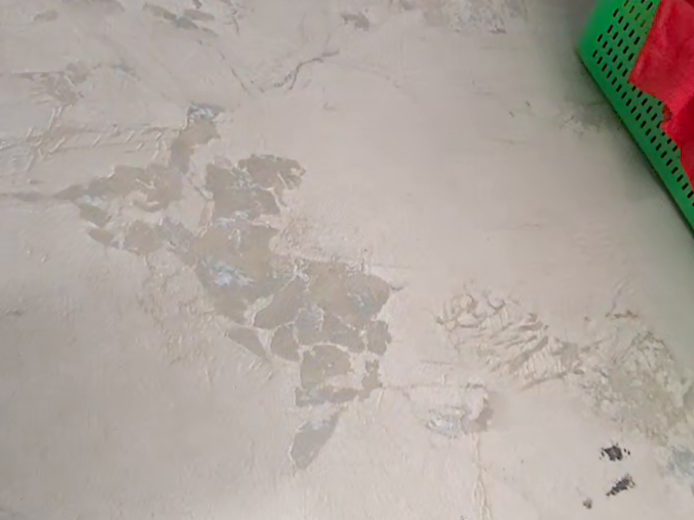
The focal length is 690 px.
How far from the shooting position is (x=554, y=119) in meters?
0.534

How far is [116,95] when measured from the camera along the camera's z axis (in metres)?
0.386

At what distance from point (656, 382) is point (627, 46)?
0.843 feet

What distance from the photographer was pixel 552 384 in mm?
392

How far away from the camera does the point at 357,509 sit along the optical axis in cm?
30.9

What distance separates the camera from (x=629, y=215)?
504 mm

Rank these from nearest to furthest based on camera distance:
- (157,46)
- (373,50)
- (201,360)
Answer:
(201,360), (157,46), (373,50)

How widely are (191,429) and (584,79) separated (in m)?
0.441

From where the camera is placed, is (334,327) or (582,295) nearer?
(334,327)

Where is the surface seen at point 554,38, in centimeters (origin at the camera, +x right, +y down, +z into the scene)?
(18.0, -17.8, 59.8)

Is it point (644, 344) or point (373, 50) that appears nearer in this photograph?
point (644, 344)

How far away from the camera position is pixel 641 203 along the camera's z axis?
1.698ft

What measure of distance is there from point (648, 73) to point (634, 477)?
0.278 m

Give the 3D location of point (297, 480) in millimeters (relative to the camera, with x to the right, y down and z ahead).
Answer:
(-22, 94, 307)

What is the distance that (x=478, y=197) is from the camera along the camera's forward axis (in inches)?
17.85

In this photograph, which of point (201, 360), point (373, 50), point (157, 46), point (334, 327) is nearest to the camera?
point (201, 360)

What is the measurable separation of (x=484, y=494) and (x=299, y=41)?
11.61 inches

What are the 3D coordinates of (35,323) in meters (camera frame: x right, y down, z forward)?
(-0.134, 0.027, 0.304)

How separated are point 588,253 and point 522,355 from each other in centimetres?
11.0

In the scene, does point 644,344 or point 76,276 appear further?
point 644,344

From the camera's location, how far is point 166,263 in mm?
342

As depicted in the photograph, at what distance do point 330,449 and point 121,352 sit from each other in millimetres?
103

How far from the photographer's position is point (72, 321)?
30.9cm
